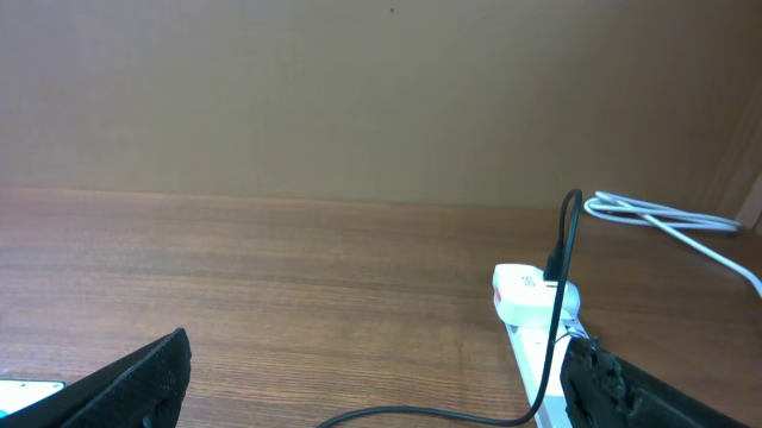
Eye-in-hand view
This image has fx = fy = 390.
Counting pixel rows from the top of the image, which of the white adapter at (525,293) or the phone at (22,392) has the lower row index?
The white adapter.

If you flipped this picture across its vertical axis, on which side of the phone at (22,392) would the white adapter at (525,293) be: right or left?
Left.

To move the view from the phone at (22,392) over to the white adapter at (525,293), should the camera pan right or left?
Right.

